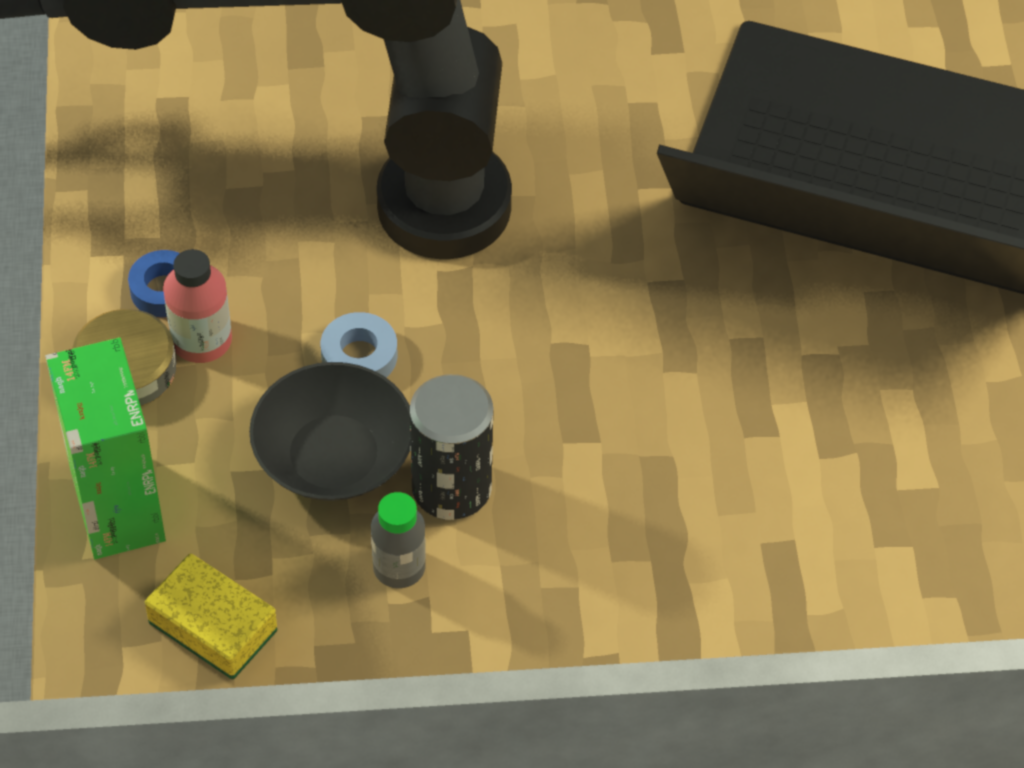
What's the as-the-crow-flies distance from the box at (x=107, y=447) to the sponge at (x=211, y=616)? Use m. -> 0.16 m
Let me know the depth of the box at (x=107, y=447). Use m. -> 2.01 m
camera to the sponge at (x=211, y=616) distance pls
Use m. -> 2.07 m
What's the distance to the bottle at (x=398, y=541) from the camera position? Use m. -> 2.07 m
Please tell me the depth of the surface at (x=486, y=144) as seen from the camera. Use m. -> 2.19 m
